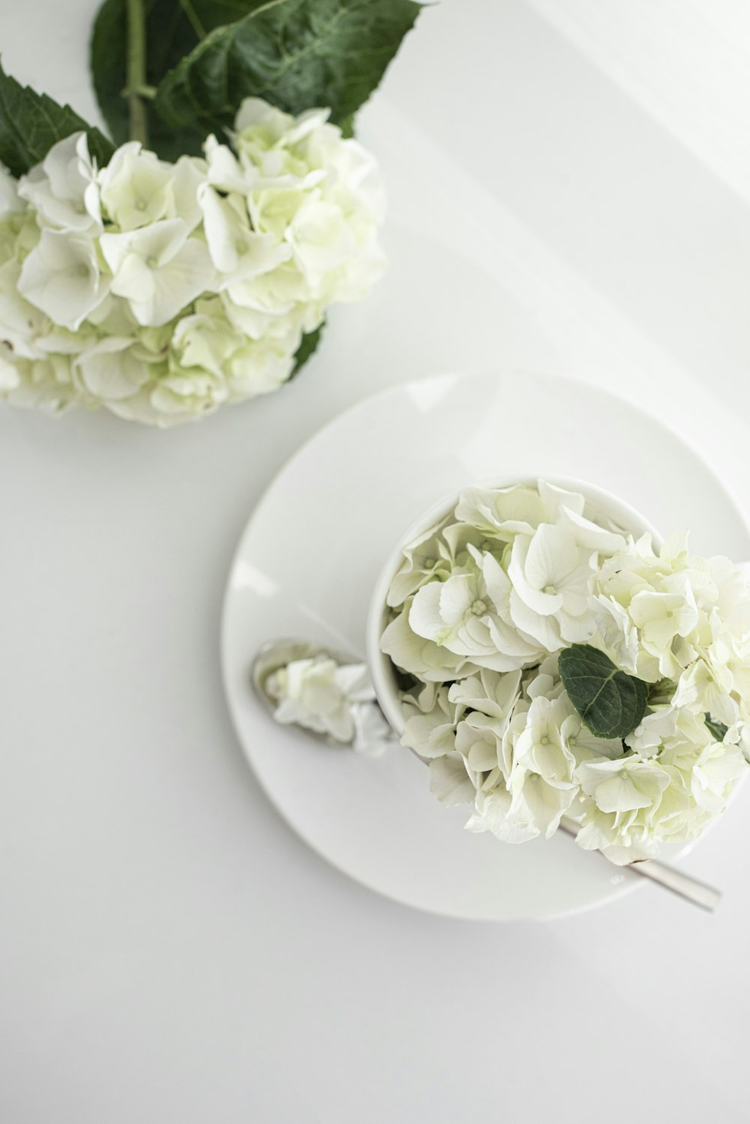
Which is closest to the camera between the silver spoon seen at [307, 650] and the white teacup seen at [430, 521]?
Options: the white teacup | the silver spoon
the white teacup
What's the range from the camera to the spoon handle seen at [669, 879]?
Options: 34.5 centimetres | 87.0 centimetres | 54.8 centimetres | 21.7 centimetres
34.5 centimetres
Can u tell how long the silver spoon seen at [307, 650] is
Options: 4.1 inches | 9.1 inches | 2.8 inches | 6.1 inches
6.1 inches
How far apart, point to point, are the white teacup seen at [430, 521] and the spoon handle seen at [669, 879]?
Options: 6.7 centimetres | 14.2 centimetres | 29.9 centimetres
14.2 centimetres
